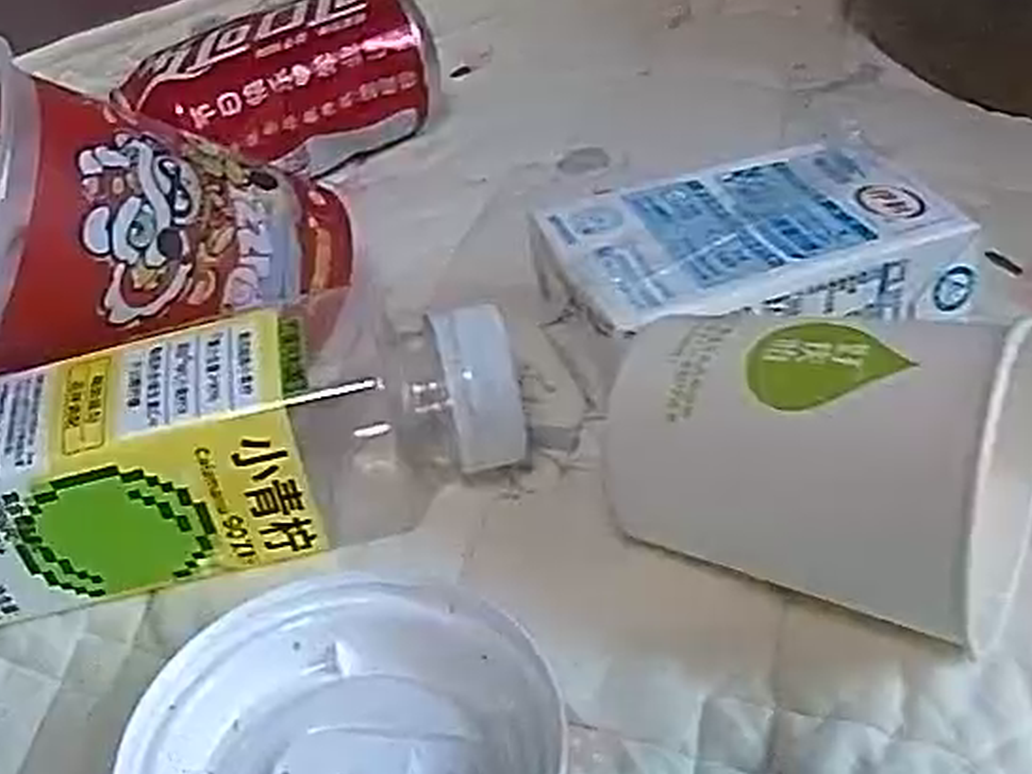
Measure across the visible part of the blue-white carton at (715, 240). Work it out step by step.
True size ≈ 11.6 cm
Edge pixels: (538, 254), (973, 221)
Size in the image = sqrt((973 - 538)^2 + (254 - 221)^2) = 436 px
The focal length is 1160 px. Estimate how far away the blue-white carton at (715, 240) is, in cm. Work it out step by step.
Depth = focal length * true size / size in the image = 1160 * 11.6 / 436 = 30.9 cm
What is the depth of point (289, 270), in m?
0.297
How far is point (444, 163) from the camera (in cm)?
41.4
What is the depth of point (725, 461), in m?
0.233
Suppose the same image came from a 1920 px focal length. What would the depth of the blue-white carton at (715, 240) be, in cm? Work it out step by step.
Depth = focal length * true size / size in the image = 1920 * 11.6 / 436 = 51.1 cm
